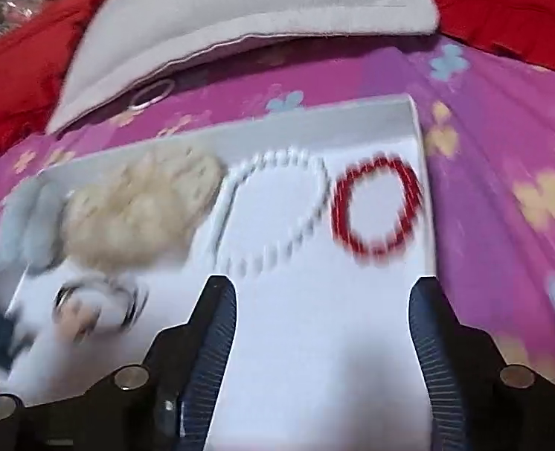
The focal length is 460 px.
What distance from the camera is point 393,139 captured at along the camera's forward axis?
0.938ft

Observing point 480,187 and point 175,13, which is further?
point 175,13

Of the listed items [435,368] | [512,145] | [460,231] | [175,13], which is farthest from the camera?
[175,13]

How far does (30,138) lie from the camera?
0.52m

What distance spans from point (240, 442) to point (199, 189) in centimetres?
16.6

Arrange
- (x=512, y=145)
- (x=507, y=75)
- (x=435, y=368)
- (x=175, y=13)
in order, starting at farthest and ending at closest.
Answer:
(x=175, y=13) → (x=507, y=75) → (x=512, y=145) → (x=435, y=368)

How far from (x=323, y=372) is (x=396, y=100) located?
0.17 m

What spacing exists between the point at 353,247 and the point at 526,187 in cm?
10.5

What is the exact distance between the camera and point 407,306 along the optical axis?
221mm

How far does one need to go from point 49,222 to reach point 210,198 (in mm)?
144

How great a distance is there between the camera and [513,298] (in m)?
0.20

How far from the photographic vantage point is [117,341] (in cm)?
27.2

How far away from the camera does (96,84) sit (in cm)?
43.9

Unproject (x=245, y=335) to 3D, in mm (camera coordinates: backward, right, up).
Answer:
(-246, -18, -60)

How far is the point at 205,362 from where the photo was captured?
0.10m

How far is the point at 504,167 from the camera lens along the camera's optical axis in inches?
9.62

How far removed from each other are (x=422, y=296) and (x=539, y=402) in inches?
1.77

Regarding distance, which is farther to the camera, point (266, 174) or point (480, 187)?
point (266, 174)

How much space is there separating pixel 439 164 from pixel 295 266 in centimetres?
10.4

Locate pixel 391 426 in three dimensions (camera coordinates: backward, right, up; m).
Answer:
(-0.189, 0.049, -0.092)

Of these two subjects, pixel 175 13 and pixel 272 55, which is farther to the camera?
pixel 272 55

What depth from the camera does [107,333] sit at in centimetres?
27.8

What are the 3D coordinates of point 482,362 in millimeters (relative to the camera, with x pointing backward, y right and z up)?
(-83, 40, -29)
